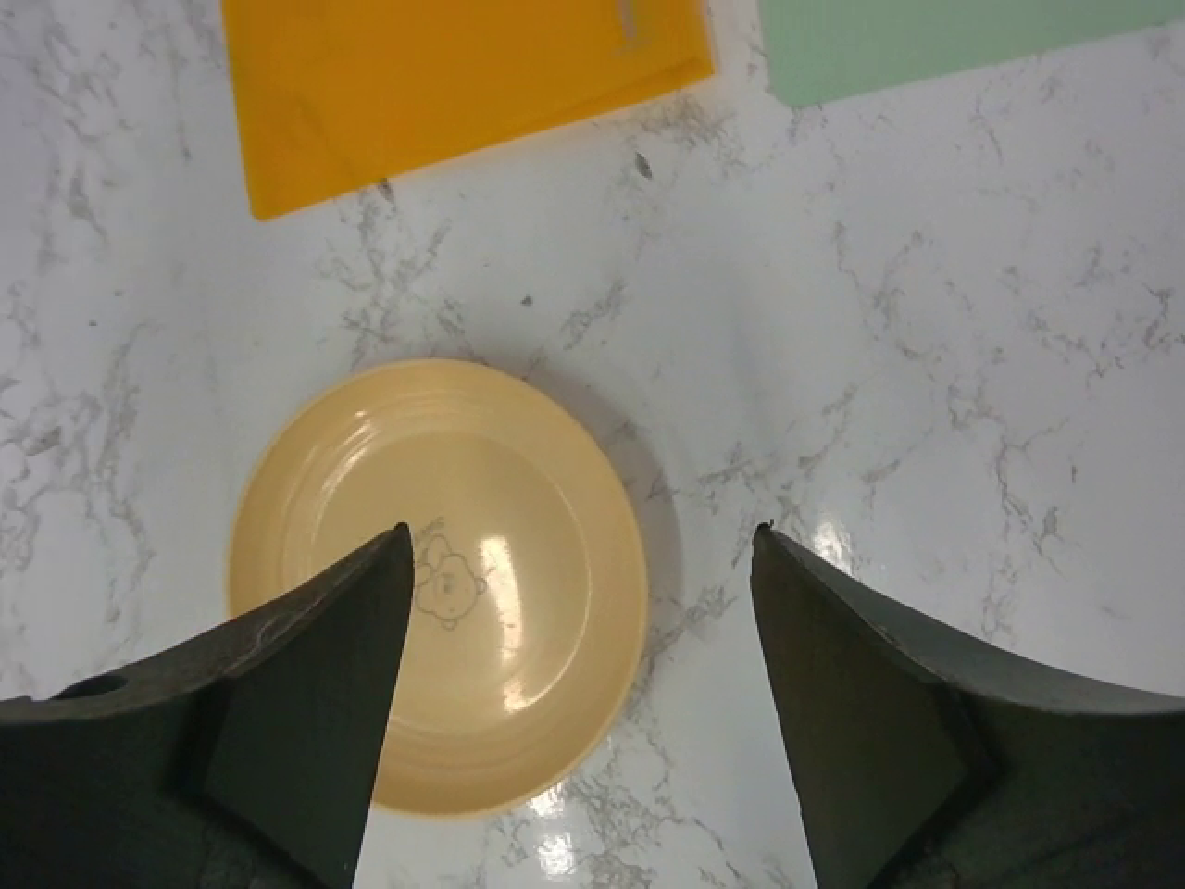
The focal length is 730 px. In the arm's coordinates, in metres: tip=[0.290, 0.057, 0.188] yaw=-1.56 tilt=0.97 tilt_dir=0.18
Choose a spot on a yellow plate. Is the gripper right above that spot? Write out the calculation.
Yellow plate: pixel (528, 621)
Going straight down, the gripper lands at: (679, 525)
Error right in the picture ≈ -0.067 m
Error up in the picture ≈ -0.042 m
Picture right, in the arm's axes = (cos(yaw), sin(yaw)) = (cos(-1.56), sin(-1.56)) = (0.011, -1.000)
Picture up, in the arm's axes = (-sin(yaw), cos(yaw)) = (1.000, 0.011)
Move = error right · picture right + error up · picture up = -0.067 · (0.011, -1.000) + (-0.042) · (1.000, 0.011) = (-0.043, 0.067) m
Goal = tip + move = (0.290, 0.057) + (-0.043, 0.067) = (0.247, 0.124) m
Length of the move = √((-0.043)² + 0.067²) = 0.080 m
Lined up (within 0.02 m)? 0.080 ≥ 0.02, so no
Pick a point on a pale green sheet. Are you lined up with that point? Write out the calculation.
Pale green sheet: pixel (828, 47)
Going straight down, the gripper lands at: (679, 525)
Error right in the picture ≈ 0.069 m
Error up in the picture ≈ 0.206 m
Picture right, in the arm's axes = (cos(yaw), sin(yaw)) = (cos(-1.56), sin(-1.56)) = (0.011, -1.000)
Picture up, in the arm's axes = (-sin(yaw), cos(yaw)) = (1.000, 0.011)
Move = error right · picture right + error up · picture up = 0.069 · (0.011, -1.000) + 0.206 · (1.000, 0.011) = (0.207, -0.067) m
Goal = tip + move = (0.290, 0.057) + (0.207, -0.067) = (0.497, -0.010) m
Length of the move = √(0.207² + (-0.067)²) = 0.218 m
Lined up (within 0.02 m)? 0.218 ≥ 0.02, so no
